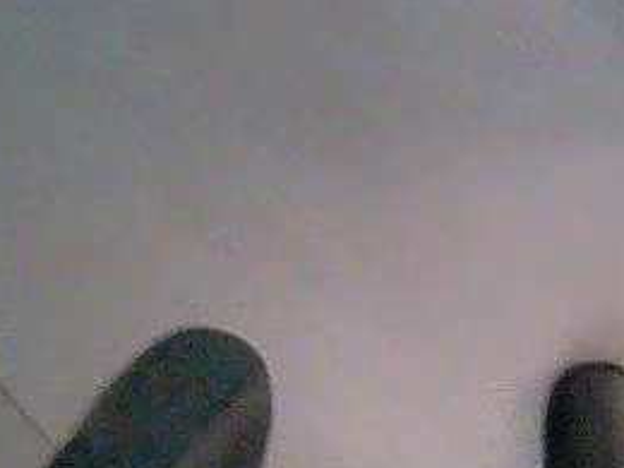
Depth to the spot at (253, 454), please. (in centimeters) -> About 9.4 cm.
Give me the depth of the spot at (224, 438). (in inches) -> About 3.4 in.
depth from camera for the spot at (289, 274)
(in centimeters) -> About 65.6 cm.
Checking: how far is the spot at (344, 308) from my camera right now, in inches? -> About 25.4 in.
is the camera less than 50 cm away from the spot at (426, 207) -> No.
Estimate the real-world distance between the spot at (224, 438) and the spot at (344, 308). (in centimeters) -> About 56.2 cm.
